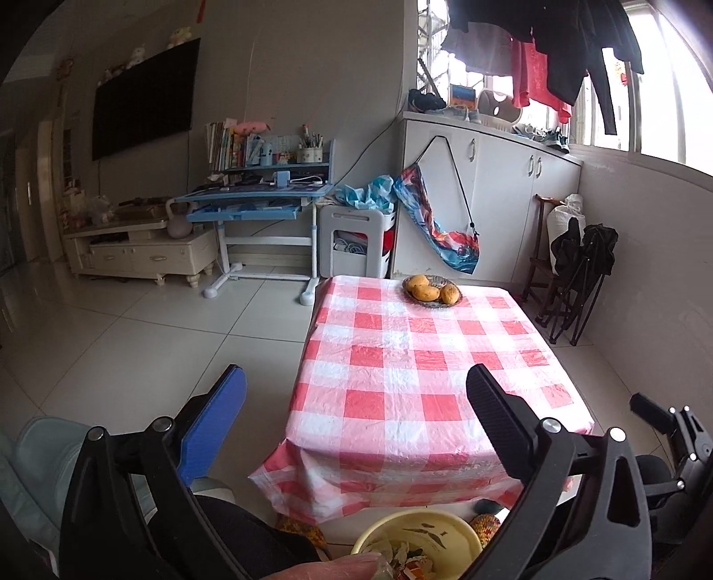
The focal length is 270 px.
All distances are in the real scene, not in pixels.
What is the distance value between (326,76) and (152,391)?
5.938 feet

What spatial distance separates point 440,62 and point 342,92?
78.9 centimetres

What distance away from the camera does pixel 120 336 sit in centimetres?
101.1

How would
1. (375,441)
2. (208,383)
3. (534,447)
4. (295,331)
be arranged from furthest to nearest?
(295,331) > (208,383) > (375,441) > (534,447)

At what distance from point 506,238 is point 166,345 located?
6.214ft

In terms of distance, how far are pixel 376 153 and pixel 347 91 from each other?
42.9 cm

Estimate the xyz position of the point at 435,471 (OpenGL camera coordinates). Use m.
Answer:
(0.113, -0.255, -0.312)

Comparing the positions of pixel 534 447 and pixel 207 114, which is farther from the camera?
pixel 207 114

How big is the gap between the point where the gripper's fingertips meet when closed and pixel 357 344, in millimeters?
369

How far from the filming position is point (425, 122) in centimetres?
117.8

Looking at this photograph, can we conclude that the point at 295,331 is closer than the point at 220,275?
Yes

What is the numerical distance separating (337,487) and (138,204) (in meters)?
2.018

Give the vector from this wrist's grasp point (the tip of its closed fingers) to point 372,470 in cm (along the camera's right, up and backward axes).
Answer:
(2.5, -21.0, -18.4)

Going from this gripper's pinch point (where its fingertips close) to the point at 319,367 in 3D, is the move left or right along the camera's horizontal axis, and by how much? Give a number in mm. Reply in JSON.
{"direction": "left", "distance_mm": 56}

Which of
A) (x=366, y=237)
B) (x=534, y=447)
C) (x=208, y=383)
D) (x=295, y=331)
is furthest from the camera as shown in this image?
(x=366, y=237)

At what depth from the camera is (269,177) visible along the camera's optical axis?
4.890ft

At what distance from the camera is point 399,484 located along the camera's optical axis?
1.136 feet

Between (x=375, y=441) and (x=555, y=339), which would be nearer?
(x=375, y=441)

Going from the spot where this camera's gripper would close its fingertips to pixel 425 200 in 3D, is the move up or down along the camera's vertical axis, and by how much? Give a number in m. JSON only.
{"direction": "up", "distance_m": 0.487}

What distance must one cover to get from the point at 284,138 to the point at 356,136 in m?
0.429

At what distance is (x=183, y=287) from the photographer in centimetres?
149.3

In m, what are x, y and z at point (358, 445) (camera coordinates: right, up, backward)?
(0.005, -0.194, -0.305)

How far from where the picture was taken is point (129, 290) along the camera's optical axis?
1.405 metres

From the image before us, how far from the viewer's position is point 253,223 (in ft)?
5.369

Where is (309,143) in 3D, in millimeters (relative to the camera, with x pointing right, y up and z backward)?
(-249, 811, -1364)

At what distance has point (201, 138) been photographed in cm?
140.1

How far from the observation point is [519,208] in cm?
135.2
